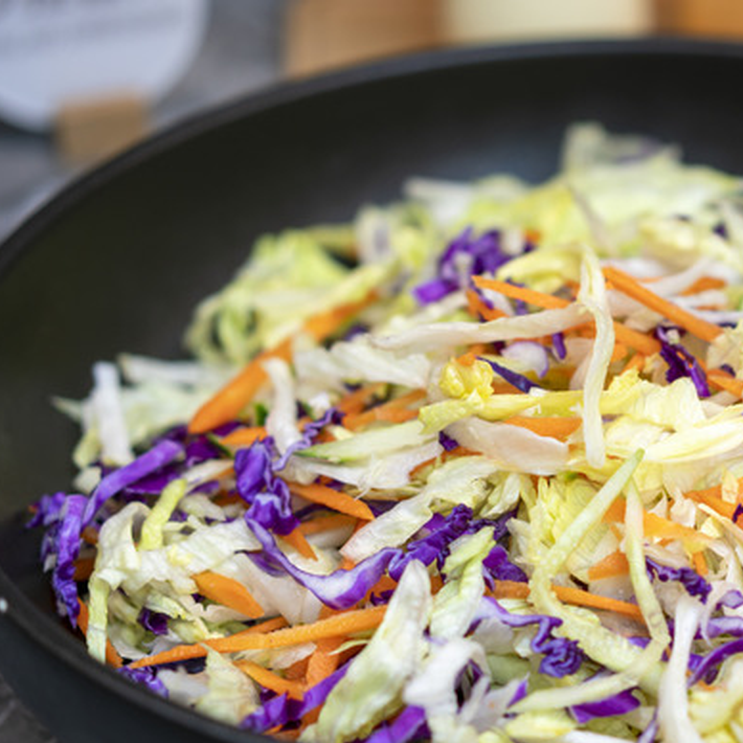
Q1. What's the depth to the shredded carrot near x=274, y=638?
A. 12 centimetres
B. 26 centimetres
C. 18 centimetres
D. 40 centimetres
A1. D. 40 centimetres

Q2. When you look at this picture and think about how far things are from the camera, which would you say is nearer, the coleslaw or the point at x=73, y=255?
A. the point at x=73, y=255
B. the coleslaw
A2. B. the coleslaw

Q3. Can you tell how much farther the camera is from the point at x=85, y=405 than from the point at x=581, y=529?
A. 5 centimetres
B. 8 centimetres
C. 3 centimetres
A3. B. 8 centimetres

